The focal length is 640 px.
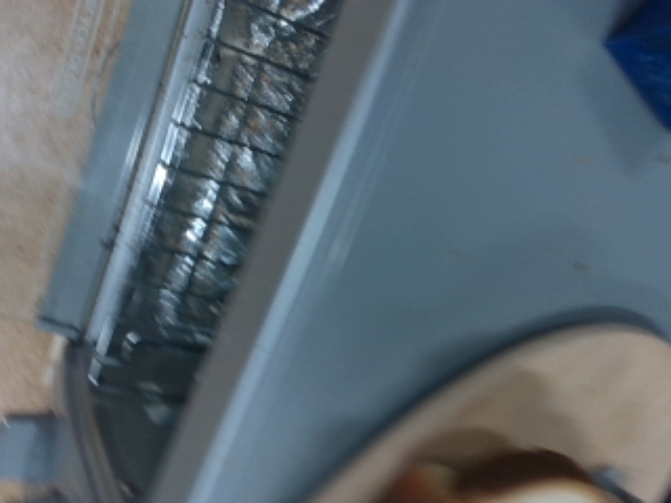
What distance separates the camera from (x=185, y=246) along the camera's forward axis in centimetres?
34.3

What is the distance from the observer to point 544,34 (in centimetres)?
17.6

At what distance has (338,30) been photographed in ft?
0.578

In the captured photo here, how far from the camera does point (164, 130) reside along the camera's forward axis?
1.010ft

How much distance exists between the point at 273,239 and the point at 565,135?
0.091 meters

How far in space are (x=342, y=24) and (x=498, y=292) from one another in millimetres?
93

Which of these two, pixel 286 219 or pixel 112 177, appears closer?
pixel 286 219

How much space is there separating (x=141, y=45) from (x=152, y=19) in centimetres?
1.3

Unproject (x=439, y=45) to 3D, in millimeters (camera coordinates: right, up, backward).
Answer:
(24, 53, -168)

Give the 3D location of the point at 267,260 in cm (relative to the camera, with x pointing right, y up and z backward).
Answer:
(-2.3, -0.4, -18.7)

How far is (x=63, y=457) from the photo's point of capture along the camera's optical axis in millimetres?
277

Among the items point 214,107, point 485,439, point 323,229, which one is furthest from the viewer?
point 214,107

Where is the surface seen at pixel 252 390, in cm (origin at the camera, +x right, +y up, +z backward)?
(-2.7, -4.2, -18.9)

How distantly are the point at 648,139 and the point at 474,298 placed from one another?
7.3 cm

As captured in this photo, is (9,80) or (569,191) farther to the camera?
(9,80)

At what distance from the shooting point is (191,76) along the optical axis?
0.301 metres

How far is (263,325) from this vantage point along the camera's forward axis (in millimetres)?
185

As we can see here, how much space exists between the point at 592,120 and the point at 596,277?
0.053 metres

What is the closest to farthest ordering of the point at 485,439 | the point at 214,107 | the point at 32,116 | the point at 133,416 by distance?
the point at 485,439 → the point at 133,416 → the point at 214,107 → the point at 32,116

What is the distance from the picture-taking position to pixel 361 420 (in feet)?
0.662

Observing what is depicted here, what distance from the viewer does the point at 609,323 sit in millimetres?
209

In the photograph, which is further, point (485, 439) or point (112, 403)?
point (112, 403)

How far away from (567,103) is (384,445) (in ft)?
0.369
